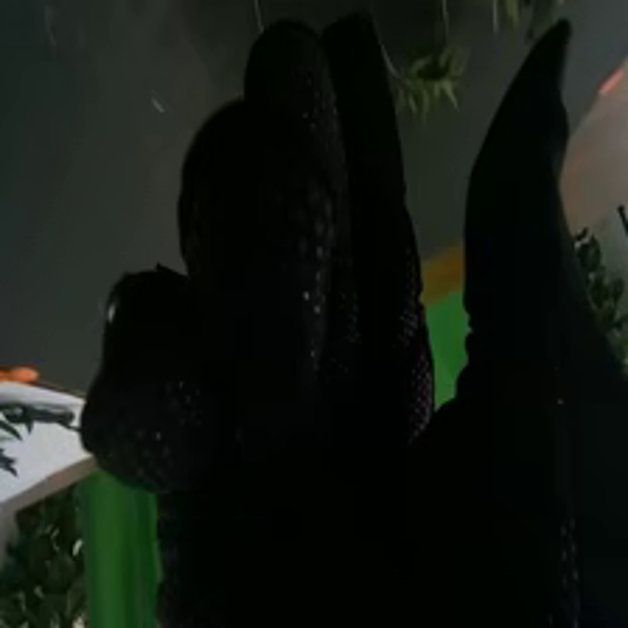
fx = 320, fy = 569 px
Who's closer to the camera, the spot at [29, 357] or the spot at [598, 298]?
the spot at [29, 357]
How much more distant than the spot at [144, 570] is the spot at [601, 278], in inches?
37.3 inches
Please tell me the depth of the spot at [138, 60] as seen from the camera. Give it in inches.
4.5 inches
How far into the scene is the spot at [60, 149], counting from the camera, in inches?
4.9 inches
For this image, determine the depth of the spot at [116, 166]. Give it in inches.
5.5 inches
